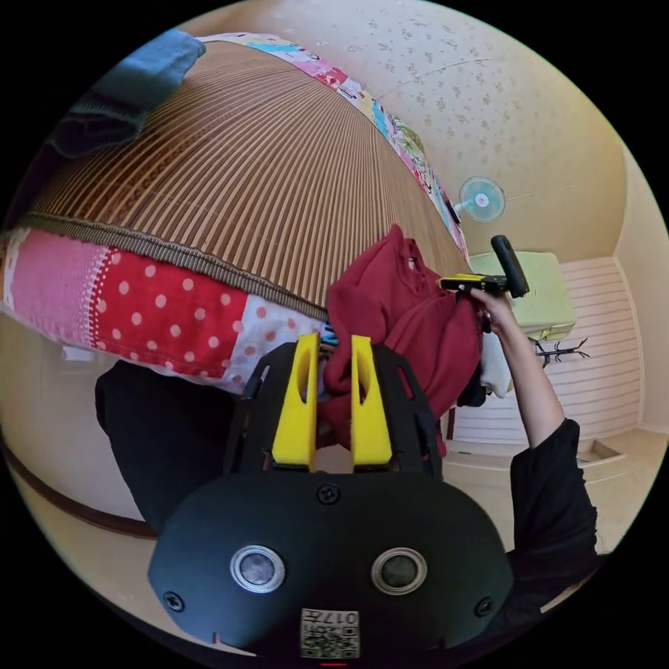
Camera-to-spot at pixel 252,228 range, in inches?
Answer: 6.2
Looking at this photo, would you say the spot at pixel 195,229 is nearer to the camera than the spot at pixel 277,202? Reply YES or NO.
Answer: YES
Could you estimate how much farther the spot at pixel 297,240 is from the camera than the spot at pixel 214,357, in inches?
Answer: 1.9
